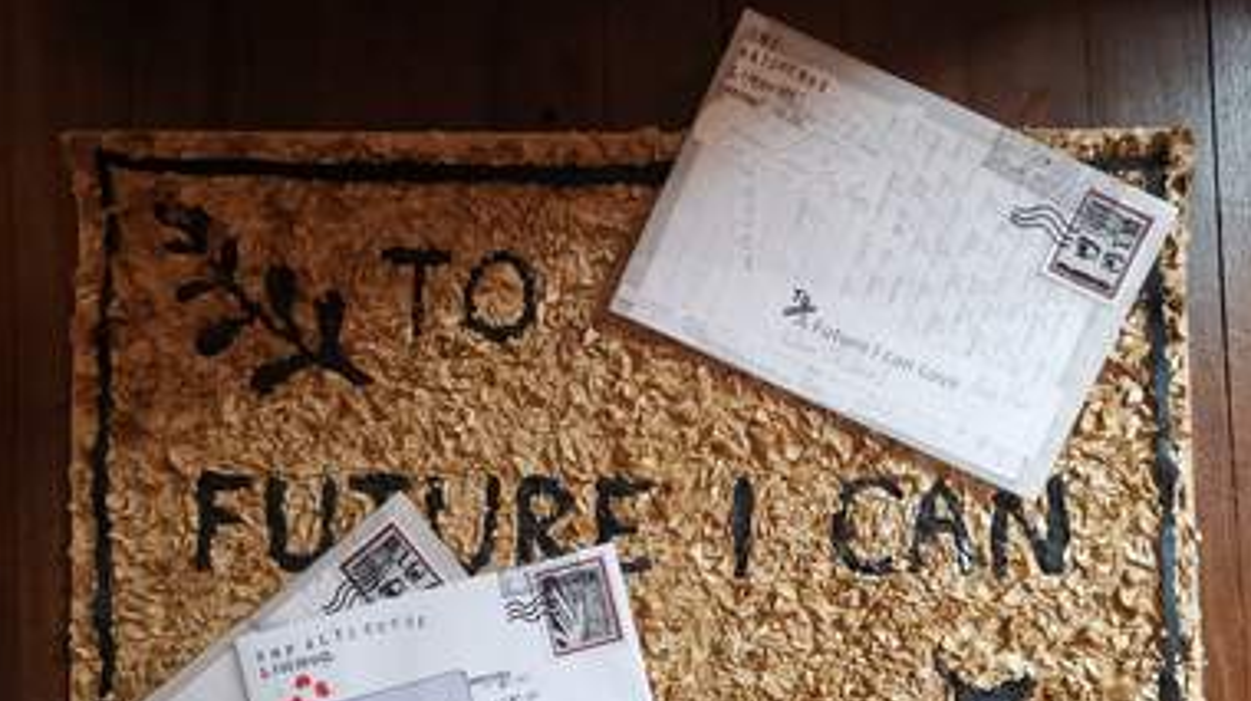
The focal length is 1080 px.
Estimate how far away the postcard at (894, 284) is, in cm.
59.5
